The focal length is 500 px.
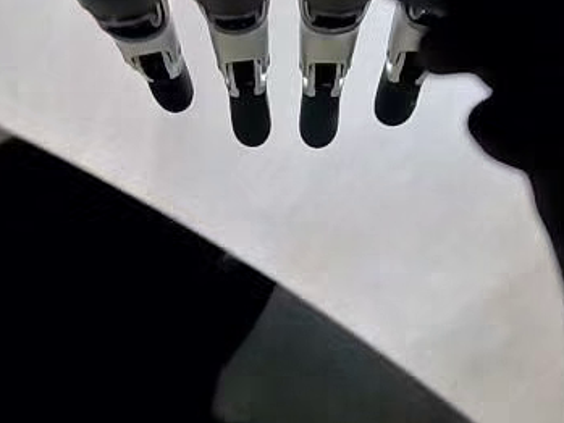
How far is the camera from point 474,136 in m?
0.10

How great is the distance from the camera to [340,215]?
1.802ft

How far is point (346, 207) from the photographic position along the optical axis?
550mm

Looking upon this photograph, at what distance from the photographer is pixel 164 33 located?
0.12 metres

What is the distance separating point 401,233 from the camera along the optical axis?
0.55 metres

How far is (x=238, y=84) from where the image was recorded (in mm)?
151

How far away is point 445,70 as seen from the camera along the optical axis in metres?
0.08

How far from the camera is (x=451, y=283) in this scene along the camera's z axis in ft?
1.78
